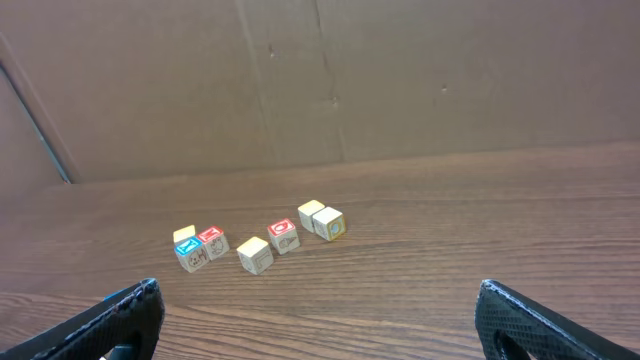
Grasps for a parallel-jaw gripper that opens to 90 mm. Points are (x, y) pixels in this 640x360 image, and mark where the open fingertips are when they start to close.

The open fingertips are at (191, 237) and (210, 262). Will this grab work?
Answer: Yes

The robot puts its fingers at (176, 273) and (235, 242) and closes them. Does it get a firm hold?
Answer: Yes

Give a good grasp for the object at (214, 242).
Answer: [[173, 260], [228, 235]]

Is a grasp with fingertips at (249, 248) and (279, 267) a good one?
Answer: Yes

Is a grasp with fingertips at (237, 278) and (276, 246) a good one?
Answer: No

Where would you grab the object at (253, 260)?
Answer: [[236, 257], [267, 275]]

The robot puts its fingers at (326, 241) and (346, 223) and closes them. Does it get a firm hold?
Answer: Yes

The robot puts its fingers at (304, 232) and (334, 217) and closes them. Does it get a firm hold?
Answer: Yes

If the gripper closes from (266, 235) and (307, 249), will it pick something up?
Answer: Yes

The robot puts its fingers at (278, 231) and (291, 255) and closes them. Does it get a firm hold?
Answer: Yes

